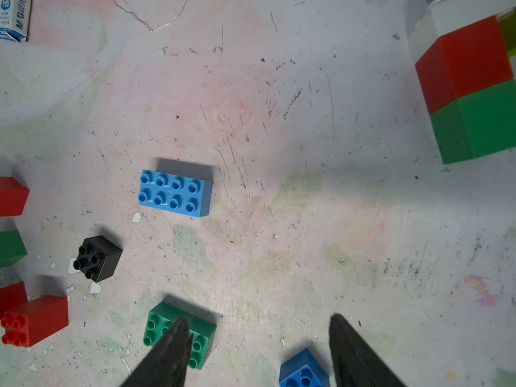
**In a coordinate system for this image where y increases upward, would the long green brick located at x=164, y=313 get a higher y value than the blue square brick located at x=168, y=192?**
no

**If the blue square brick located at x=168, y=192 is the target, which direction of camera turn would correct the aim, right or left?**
left

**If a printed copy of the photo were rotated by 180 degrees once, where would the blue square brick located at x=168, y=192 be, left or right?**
right

